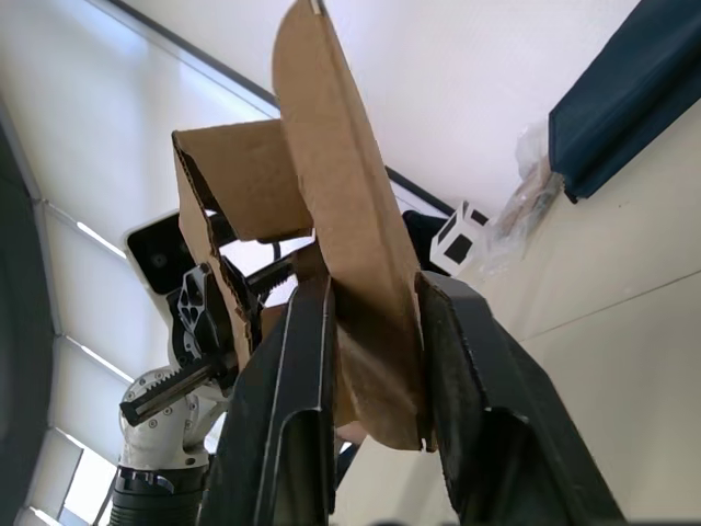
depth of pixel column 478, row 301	0.074 m
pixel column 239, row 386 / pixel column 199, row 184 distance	0.106 m
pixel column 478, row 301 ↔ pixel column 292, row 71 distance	0.059 m
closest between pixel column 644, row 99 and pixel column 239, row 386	Pixel column 239, row 386
